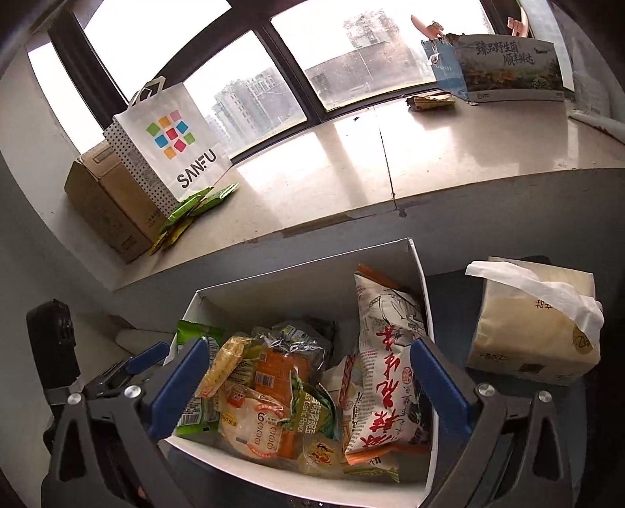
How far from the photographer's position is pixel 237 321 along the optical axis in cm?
34.6

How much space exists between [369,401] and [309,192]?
275 mm

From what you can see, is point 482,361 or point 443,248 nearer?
point 482,361

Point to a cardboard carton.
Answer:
(107, 206)

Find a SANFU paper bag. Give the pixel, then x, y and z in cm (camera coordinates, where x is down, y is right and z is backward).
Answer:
(169, 142), at (-35.1, -43.5, -59.9)

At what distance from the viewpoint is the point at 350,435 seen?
0.160 m

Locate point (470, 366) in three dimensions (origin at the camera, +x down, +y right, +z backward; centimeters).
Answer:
(11.0, 16.2, -18.9)

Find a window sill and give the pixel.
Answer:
(351,163)

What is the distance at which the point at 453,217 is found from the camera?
0.754ft

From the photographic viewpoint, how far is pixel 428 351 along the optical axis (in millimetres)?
90

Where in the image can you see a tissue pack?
[537,320]

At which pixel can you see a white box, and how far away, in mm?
(272, 289), 274 mm

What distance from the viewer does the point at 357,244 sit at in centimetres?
28.5

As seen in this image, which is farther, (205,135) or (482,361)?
(205,135)

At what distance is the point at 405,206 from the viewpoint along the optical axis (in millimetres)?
239

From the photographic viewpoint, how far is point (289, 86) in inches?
24.45

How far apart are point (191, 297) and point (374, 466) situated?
46.4 cm

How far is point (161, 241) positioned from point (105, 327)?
0.912 metres

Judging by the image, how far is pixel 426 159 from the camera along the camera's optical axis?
266 mm

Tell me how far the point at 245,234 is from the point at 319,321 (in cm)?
15.9

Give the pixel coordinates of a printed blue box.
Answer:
[505,68]

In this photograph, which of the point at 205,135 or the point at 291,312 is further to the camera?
the point at 205,135

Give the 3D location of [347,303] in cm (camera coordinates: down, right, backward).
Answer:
(5.6, 3.9, -26.8)
